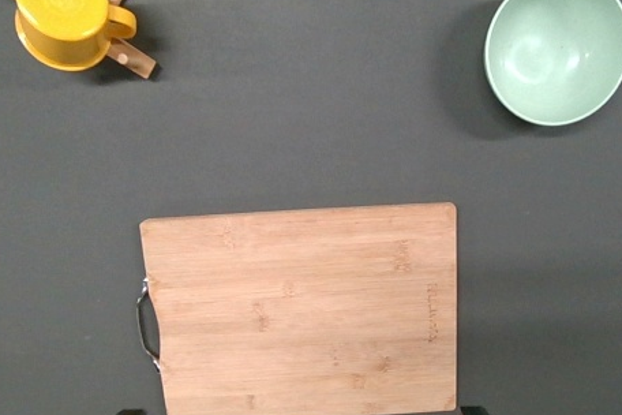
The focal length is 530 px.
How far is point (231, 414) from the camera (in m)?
0.602
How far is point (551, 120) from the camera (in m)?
0.508
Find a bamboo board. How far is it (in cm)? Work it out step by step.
Location: (317, 311)
Edge pixels: (159, 321), (456, 307)
Size in pixels = √((456 − 159)² + (321 − 307)²) = 297 px
Real size ≈ 32.4 cm
Distance = focal length × real size / size in pixels = 530 × 32.4 / 297 = 57.8 cm
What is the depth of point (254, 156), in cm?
54.9
